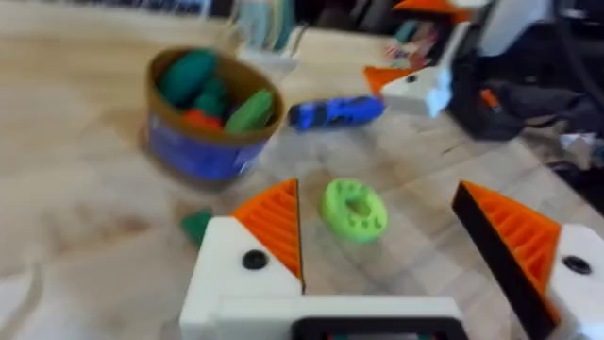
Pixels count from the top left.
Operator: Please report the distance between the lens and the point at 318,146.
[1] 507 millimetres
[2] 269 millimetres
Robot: [1]
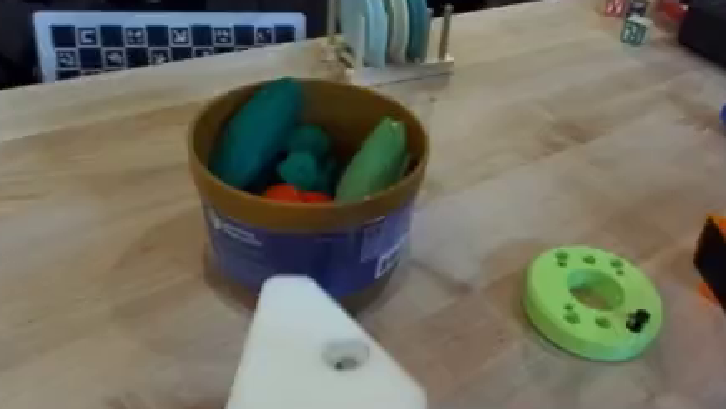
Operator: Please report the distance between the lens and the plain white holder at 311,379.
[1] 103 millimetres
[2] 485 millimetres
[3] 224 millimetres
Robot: [1]
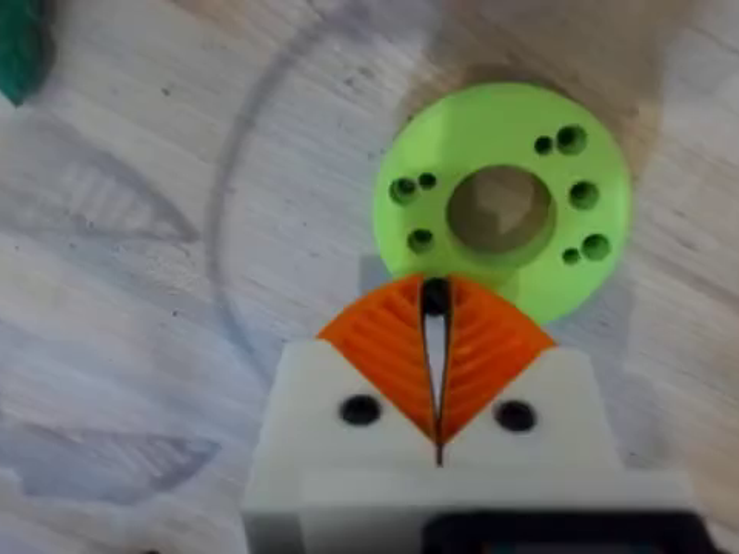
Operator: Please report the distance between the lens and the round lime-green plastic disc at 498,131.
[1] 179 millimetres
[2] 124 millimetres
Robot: [1]
